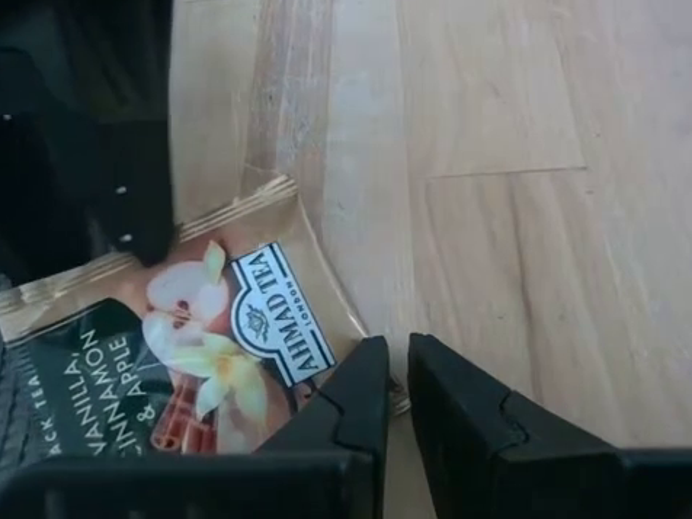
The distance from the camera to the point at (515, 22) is 14 cm.
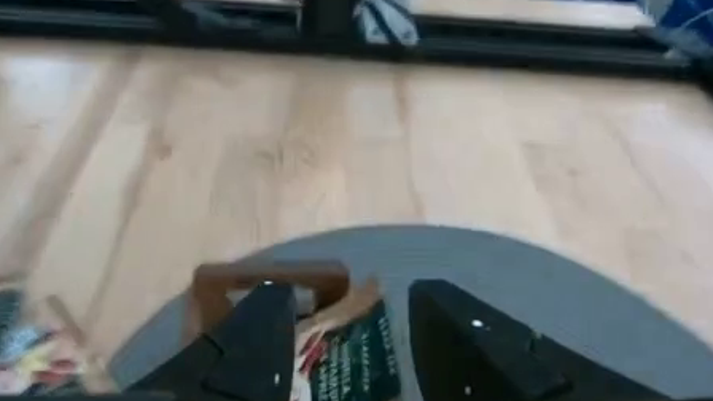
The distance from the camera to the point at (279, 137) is 40 cm.
